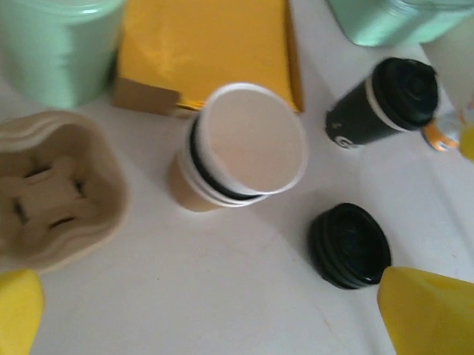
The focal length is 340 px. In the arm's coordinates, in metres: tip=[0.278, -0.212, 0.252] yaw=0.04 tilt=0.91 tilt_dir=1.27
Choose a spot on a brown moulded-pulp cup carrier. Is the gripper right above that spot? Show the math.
Brown moulded-pulp cup carrier: pixel (32, 192)
Going straight down, the gripper lands at: (105, 296)
Offset right in the picture ≈ -0.069 m
Offset up in the picture ≈ 0.076 m
Picture right, in the arm's axes = (cos(yaw), sin(yaw)) = (cos(0.04), sin(0.04)) = (0.999, 0.040)
Picture up, in the arm's axes = (-sin(yaw), cos(yaw)) = (-0.040, 0.999)
Move = offset right × picture right + offset up × picture up = -0.069 × (0.999, 0.040) + 0.076 × (-0.040, 0.999) = (-0.072, 0.073) m
New position = tip + move = (0.278, -0.212) + (-0.072, 0.073) = (0.206, -0.139) m
Length of the move = √((-0.072)² + 0.073²) = 0.103 m
Lined up (within 0.02 m)? 0.103 ≥ 0.02, so no
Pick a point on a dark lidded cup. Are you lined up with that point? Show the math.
Dark lidded cup: pixel (384, 110)
Going straight down, the gripper lands at: (105, 296)
Offset right in the picture ≈ 0.257 m
Offset up in the picture ≈ 0.182 m
Picture right, in the arm's axes = (cos(yaw), sin(yaw)) = (cos(0.04), sin(0.04)) = (0.999, 0.040)
Picture up, in the arm's axes = (-sin(yaw), cos(yaw)) = (-0.040, 0.999)
Move = offset right × picture right + offset up × picture up = 0.257 × (0.999, 0.040) + 0.182 × (-0.040, 0.999) = (0.249, 0.192) m
New position = tip + move = (0.278, -0.212) + (0.249, 0.192) = (0.527, -0.020) m
Length of the move = √(0.249² + 0.192²) = 0.314 m
Lined up (within 0.02 m)? 0.314 ≥ 0.02, so no
